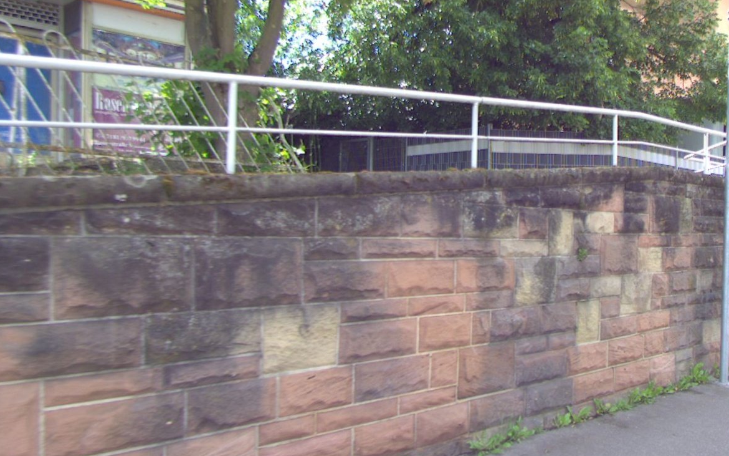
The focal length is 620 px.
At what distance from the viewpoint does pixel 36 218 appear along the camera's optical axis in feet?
8.01

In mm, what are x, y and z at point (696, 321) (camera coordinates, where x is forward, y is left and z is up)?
(5162, -2956, -802)

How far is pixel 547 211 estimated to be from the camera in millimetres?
3989

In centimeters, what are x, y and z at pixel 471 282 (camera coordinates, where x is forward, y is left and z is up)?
(364, -65, -31)

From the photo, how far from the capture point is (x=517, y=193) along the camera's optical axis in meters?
3.85

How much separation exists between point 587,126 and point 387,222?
870cm

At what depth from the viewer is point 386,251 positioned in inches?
129

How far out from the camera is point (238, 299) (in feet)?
9.30

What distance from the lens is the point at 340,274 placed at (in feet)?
10.2

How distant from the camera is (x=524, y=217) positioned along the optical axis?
3.90 meters

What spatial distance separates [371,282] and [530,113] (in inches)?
324

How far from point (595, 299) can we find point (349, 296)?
6.98ft

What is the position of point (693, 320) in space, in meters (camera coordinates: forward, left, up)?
(5.15, -2.91, -0.80)

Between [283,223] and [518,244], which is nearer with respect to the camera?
[283,223]

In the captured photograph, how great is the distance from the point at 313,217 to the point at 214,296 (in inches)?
23.4

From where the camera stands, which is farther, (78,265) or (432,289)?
(432,289)

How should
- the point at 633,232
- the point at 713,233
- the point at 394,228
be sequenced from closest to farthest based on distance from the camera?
the point at 394,228 → the point at 633,232 → the point at 713,233

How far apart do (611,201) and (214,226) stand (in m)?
2.96

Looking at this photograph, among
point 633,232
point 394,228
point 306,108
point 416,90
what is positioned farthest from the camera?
point 306,108

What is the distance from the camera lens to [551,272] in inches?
156

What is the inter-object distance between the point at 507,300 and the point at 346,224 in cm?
126

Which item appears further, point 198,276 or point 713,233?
point 713,233

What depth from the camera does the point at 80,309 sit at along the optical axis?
2519 millimetres
